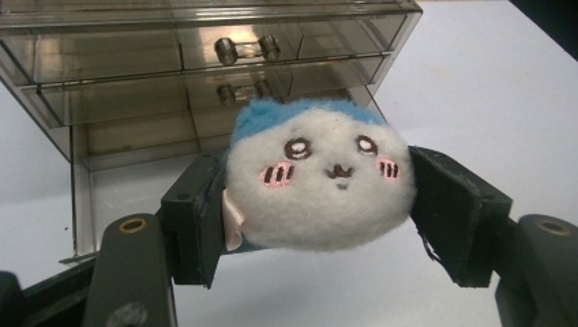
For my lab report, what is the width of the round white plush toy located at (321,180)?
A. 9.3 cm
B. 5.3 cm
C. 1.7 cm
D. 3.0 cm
B.
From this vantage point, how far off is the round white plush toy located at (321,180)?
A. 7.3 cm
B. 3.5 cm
A.
